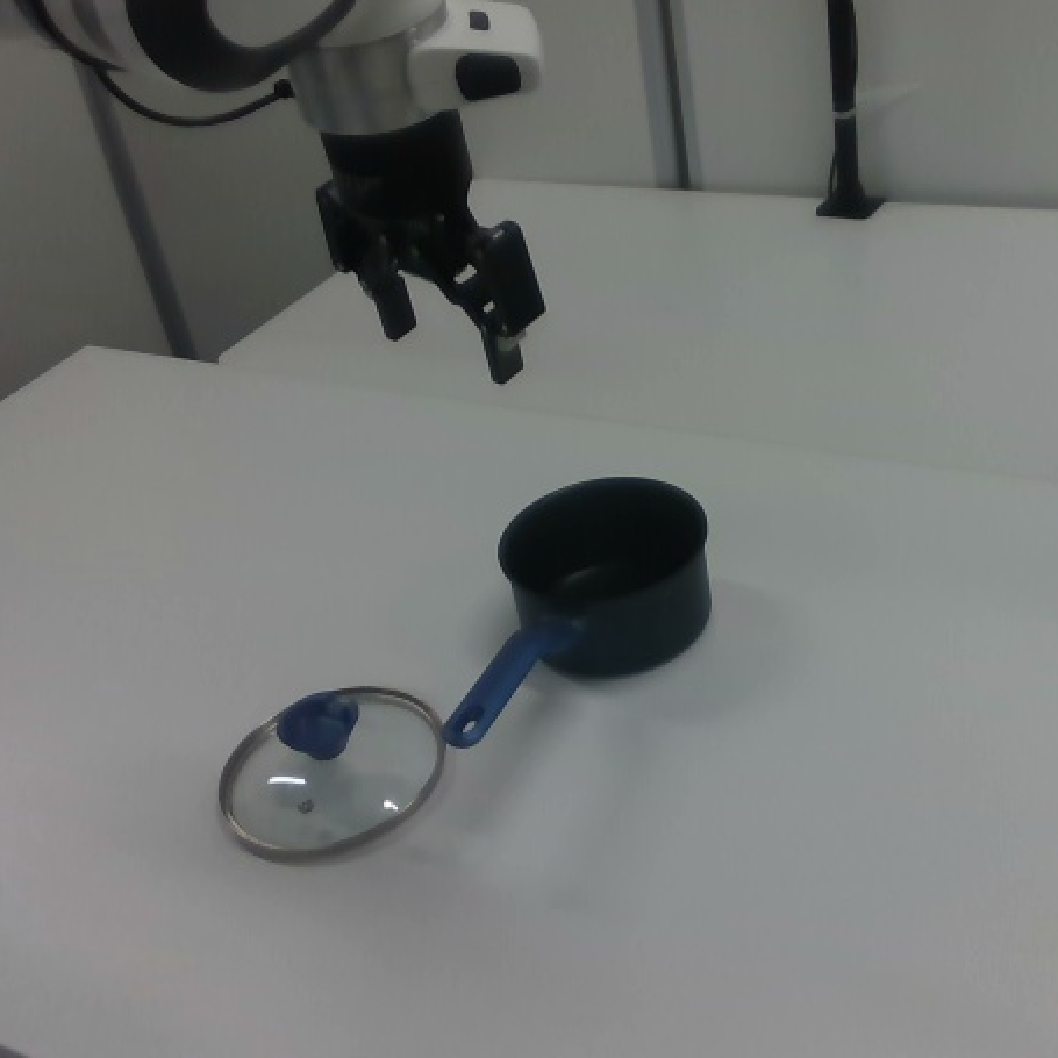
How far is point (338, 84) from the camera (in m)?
0.699
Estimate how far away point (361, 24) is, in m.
0.680
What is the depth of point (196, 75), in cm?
61.9
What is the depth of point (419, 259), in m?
0.787
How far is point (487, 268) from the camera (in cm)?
76.5
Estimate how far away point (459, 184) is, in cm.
76.5
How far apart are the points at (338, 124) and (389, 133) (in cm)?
3.7
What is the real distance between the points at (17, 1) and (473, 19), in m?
0.215
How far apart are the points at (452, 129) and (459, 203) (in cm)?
4.1
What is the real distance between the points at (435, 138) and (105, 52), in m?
0.170
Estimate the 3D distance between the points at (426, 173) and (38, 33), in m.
0.194
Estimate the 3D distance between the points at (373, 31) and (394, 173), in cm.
7.8
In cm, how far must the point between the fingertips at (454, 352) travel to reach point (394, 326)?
4.5
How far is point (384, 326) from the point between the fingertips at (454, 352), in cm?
4.9
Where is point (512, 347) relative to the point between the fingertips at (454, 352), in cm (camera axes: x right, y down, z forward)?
4.0, 0.2, -4.6
